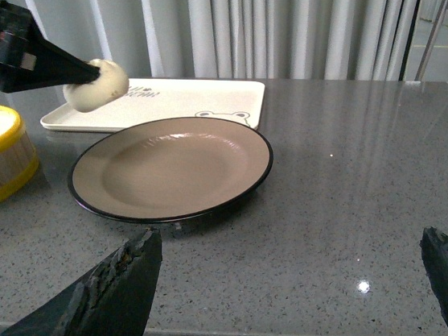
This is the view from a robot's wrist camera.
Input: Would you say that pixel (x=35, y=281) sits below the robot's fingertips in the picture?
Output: yes
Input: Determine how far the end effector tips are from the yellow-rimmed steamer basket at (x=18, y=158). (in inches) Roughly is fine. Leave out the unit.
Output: 17
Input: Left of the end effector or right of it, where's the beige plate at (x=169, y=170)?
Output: left
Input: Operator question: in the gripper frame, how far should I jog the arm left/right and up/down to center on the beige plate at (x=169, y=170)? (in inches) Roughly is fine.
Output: left 5 / down 5
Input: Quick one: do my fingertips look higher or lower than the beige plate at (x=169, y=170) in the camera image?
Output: lower
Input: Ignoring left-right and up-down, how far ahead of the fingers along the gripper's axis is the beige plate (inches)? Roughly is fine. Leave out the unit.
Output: 10
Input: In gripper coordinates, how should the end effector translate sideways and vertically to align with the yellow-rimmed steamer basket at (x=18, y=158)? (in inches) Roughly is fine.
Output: left 12 / down 5
